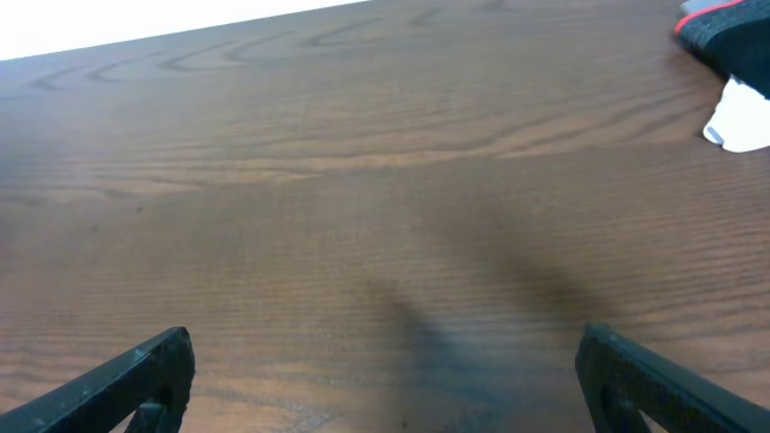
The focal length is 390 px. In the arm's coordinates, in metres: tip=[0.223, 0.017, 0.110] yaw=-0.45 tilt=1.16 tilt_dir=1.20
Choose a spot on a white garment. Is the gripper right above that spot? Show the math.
White garment: pixel (736, 130)
Where the gripper would land: below the image
Offset right in the image ≈ 0.234 m
Offset up in the image ≈ 0.192 m
Image right, in the arm's axes = (cos(yaw), sin(yaw)) = (cos(-0.45), sin(-0.45)) = (0.900, -0.435)
Image up, in the arm's axes = (-sin(yaw), cos(yaw)) = (0.435, 0.900)
Move = offset right * image right + offset up * image up = 0.234 * (0.900, -0.435) + 0.192 * (0.435, 0.900) = (0.294, 0.071) m
Goal = tip + move = (0.223, 0.017) + (0.294, 0.071) = (0.517, 0.088) m
Length of the move = sqrt(0.294^2 + 0.071^2) = 0.302 m
Lined up (within 0.02 m)? 0.302 >= 0.02, so no
